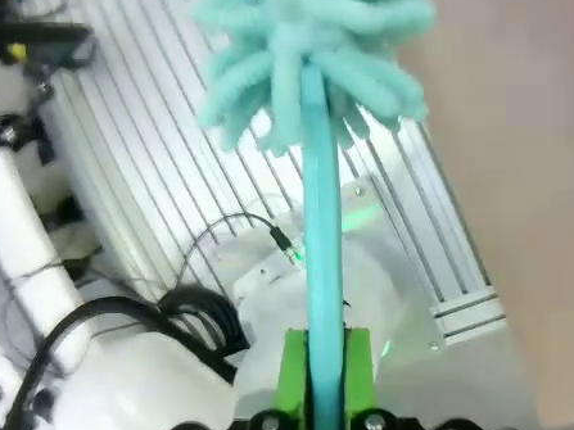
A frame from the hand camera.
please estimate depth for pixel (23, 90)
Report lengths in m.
0.619 m
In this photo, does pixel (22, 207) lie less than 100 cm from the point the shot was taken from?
Yes
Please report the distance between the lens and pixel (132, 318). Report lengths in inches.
26.3 in
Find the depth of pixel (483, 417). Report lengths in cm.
132.6 cm
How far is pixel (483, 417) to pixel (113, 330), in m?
1.233 m
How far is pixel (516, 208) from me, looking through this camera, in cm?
33.9 cm
